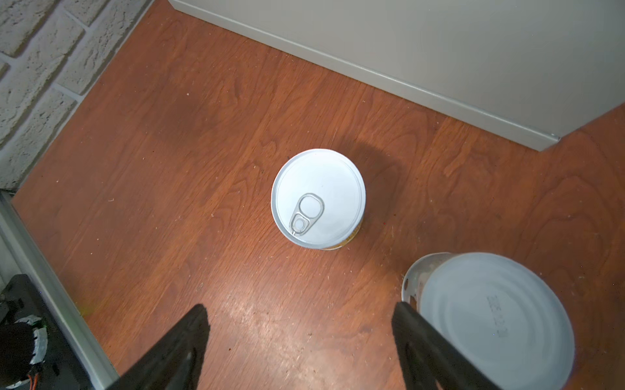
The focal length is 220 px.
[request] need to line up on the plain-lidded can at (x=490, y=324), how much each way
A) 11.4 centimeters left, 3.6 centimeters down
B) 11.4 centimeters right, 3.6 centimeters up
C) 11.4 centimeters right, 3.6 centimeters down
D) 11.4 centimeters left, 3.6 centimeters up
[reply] C) 11.4 centimeters right, 3.6 centimeters down
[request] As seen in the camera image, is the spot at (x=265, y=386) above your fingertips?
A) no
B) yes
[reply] A) no
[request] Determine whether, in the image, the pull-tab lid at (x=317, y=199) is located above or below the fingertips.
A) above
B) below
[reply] A) above
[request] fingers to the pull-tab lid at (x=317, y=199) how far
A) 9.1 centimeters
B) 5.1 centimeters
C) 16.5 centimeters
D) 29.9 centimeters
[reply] A) 9.1 centimeters
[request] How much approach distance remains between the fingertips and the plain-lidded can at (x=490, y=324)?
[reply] 1.9 centimeters
